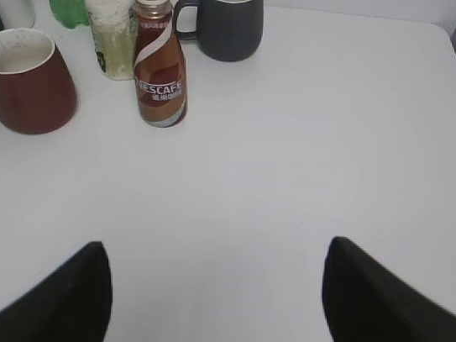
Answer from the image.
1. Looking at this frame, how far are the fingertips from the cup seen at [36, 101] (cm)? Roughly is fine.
37
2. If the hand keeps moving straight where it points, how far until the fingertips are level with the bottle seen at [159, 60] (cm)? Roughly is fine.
32
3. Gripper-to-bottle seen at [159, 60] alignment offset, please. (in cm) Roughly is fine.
left by 5, up by 2
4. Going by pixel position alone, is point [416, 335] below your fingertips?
yes
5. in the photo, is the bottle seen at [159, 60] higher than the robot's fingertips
yes
